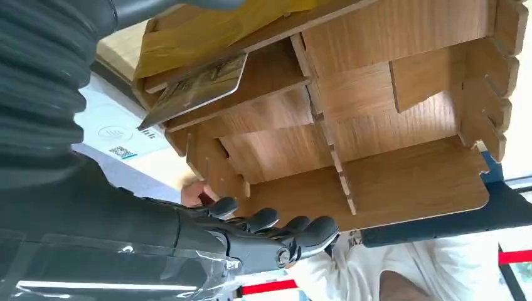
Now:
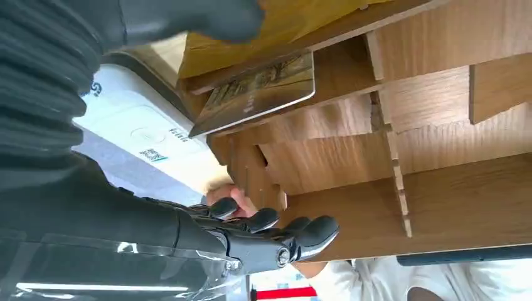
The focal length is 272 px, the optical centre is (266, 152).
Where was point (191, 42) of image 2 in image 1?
[145, 46]
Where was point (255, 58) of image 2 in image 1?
[200, 59]
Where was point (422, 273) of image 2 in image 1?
[392, 257]
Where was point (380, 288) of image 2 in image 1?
[355, 274]
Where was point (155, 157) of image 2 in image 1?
[125, 154]
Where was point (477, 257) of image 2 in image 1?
[432, 235]
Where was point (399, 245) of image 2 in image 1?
[346, 223]
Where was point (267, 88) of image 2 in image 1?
[206, 85]
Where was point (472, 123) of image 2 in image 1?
[398, 112]
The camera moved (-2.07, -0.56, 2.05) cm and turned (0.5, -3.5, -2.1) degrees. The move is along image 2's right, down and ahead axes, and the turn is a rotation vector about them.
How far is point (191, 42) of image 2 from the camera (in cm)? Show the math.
Match in image 1: (145, 46)
Lens distortion: small
With the camera's turn undone = (145, 46) rotated by (-0.5, 3.5, 2.1) degrees = (169, 47)
Disparity in x = 169 − 191 = -22 px
Pixels from centre = 169 − 266 = -97 px
Depth = (focal length × move right − pixels from centre × move ahead) ÷ disparity = (272 × (-2.07) − (-97) × 2.05) ÷ (-22) = (-563.04 − (-198.85)) ÷ (-22) = -364.19 ÷ (-22) = 16.6 cm
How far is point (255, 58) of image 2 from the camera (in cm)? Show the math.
Match in image 1: (200, 59)
Lens distortion: small
With the camera's turn undone = (200, 59) rotated by (-0.5, 3.5, 2.1) degrees = (221, 61)
Disparity in x = 221 − 255 = -34 px
Pixels from centre = 221 − 266 = -45 px
Depth = (focal length × move right − pixels from centre × move ahead) ÷ disparity = (272 × (-2.07) − (-45) × 2.05) ÷ (-34) = (-563.04 − (-92.25)) ÷ (-34) = -470.79 ÷ (-34) = 13.8 cm
